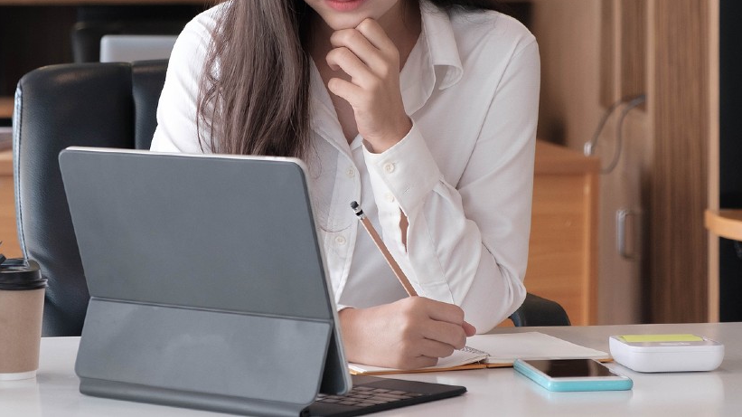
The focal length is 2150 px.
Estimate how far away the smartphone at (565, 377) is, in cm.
188.1
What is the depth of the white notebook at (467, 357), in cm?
200.3
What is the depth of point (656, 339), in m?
1.984
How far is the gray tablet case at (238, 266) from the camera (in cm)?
181.3
